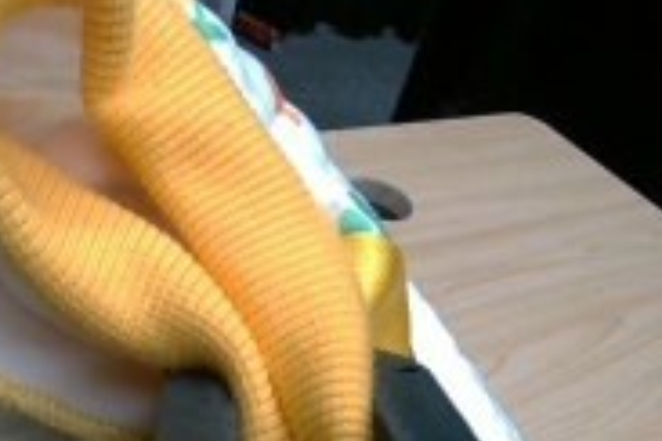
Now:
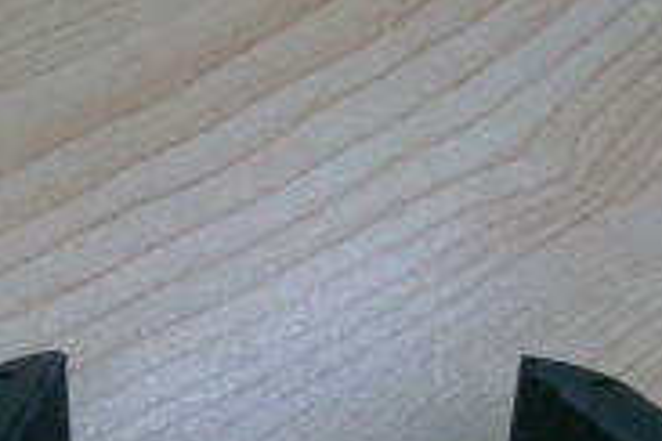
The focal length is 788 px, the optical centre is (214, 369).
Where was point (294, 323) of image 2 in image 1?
out of view
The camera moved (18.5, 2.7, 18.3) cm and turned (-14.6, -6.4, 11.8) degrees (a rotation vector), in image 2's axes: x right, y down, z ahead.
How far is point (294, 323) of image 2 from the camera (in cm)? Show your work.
In image 1: out of view, so can't triangulate
Depth by eye ~ 12.2 cm
